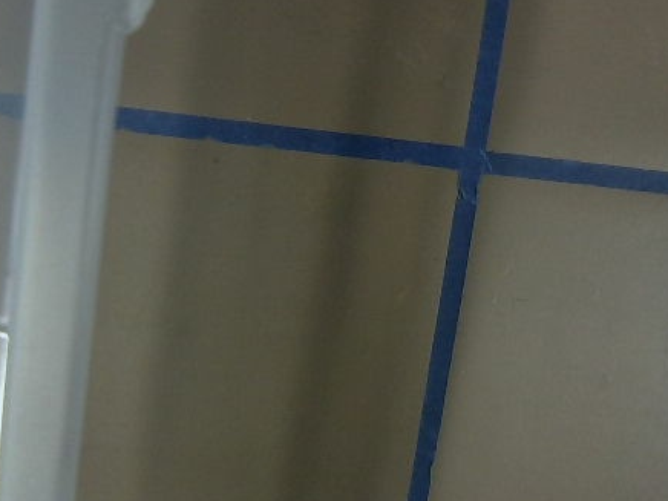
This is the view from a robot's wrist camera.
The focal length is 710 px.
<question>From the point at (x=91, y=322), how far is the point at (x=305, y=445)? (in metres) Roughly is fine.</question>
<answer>0.11</answer>
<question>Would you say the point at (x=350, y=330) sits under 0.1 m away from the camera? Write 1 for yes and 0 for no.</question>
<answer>0</answer>
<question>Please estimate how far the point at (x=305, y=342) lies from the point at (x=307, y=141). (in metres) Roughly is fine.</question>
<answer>0.09</answer>
